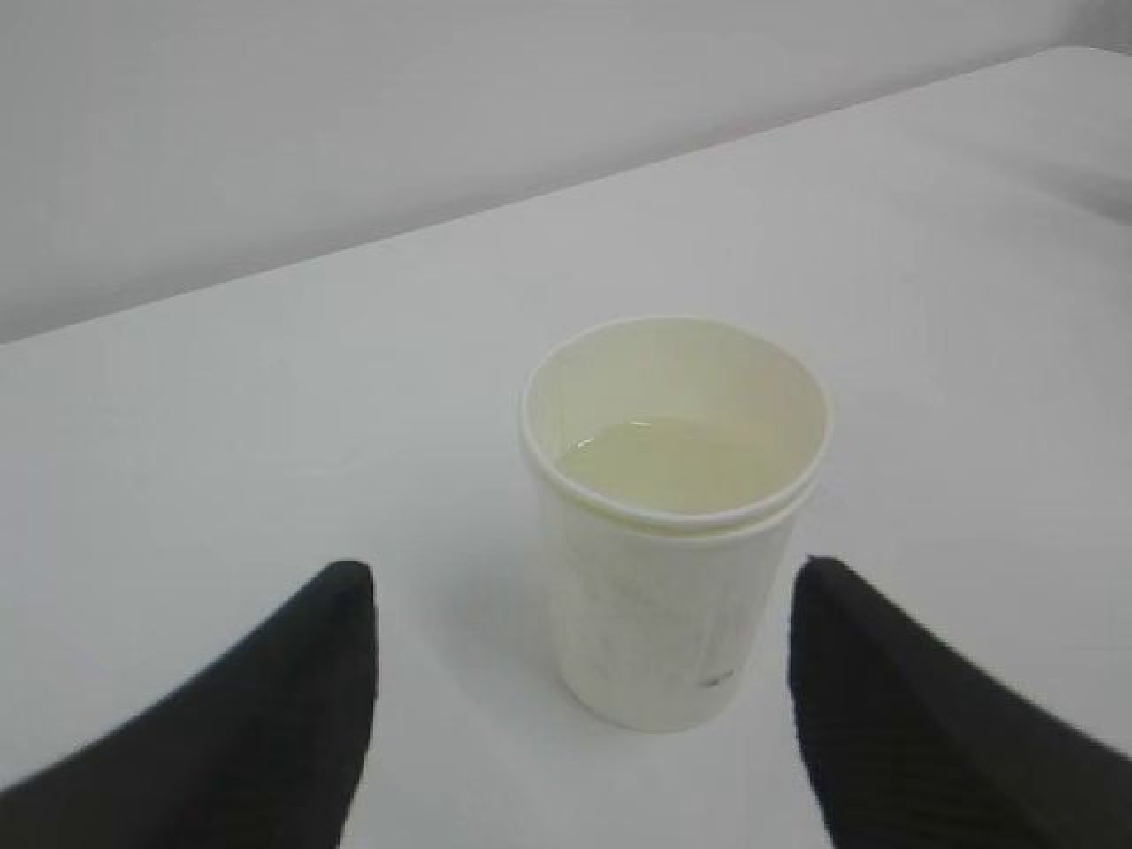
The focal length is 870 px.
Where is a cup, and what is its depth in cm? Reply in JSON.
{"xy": [658, 588], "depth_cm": 18.6}
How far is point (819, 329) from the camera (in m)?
0.396
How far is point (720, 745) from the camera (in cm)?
23.1
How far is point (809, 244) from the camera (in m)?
0.465
